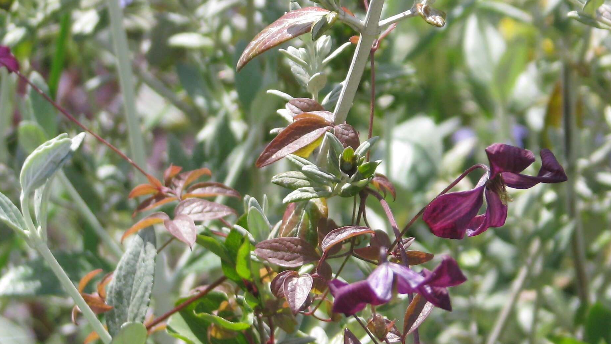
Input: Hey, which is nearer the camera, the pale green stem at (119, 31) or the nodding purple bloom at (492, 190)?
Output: Closer: the nodding purple bloom
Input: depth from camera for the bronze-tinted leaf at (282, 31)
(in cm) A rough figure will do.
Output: Its depth is about 39 cm.
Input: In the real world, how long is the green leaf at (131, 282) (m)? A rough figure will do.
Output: I'd say 0.04 m.
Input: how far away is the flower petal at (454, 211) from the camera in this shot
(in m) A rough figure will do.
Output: Its depth is about 0.39 m.
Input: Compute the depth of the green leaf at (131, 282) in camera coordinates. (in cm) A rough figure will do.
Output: About 43 cm from the camera.
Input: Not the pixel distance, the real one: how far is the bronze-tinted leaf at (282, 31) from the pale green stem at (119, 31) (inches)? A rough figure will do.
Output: The distance is about 6 in.
